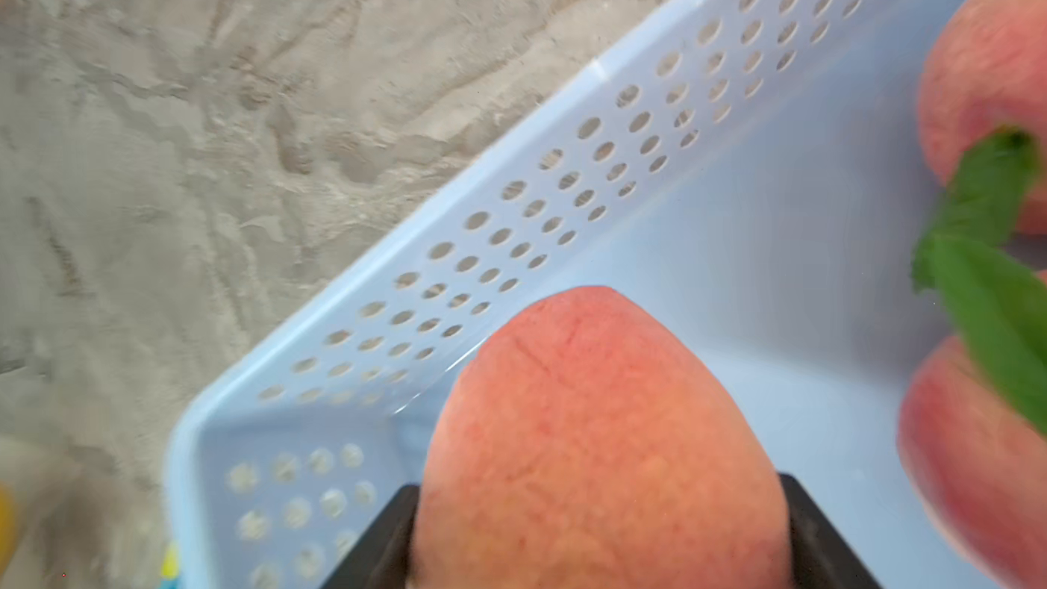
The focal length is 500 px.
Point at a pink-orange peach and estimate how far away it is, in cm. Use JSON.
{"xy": [604, 534], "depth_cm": 7.0}
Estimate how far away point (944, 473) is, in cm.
11.2
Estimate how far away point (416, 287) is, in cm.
16.1
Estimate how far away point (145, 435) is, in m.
0.28
